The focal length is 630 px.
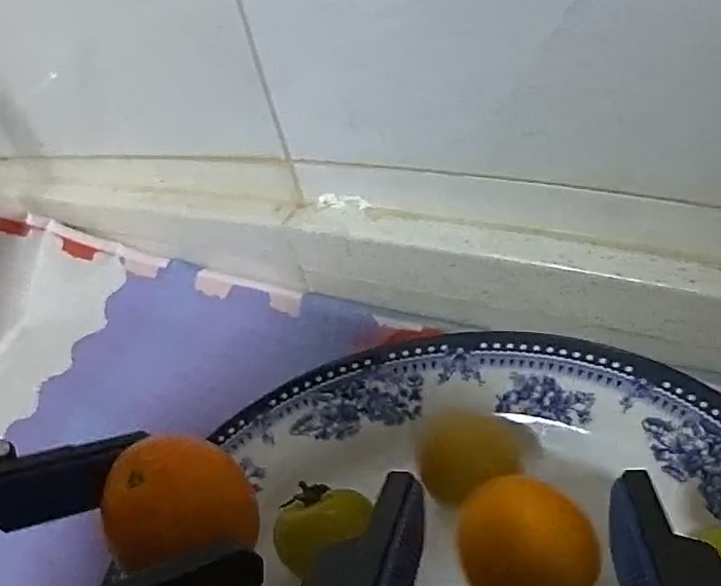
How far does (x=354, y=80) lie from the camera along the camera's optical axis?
0.193 meters

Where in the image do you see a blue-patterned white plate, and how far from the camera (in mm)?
(537,382), 187 mm

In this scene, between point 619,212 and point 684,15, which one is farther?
point 619,212

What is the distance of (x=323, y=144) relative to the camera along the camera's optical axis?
0.219 m

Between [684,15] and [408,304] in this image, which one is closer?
[684,15]

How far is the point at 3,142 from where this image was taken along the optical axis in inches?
14.55

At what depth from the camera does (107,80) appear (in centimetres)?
26.3

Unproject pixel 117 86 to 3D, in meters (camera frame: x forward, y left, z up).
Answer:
(0.262, 0.114, 0.091)

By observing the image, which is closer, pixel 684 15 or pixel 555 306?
pixel 684 15

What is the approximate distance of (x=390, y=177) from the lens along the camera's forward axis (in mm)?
213

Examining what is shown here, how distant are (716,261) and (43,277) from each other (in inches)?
12.88

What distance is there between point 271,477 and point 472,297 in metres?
0.088

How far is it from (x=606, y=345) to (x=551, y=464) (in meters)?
0.042

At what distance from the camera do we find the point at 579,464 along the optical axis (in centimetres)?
16.7

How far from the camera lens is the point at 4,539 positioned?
21.7cm

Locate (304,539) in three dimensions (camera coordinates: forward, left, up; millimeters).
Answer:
(158, 17, -64)

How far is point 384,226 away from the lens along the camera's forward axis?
0.218 metres

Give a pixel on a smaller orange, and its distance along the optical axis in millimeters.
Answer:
(529, 560), 106 millimeters

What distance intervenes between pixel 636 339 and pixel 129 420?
0.635 ft
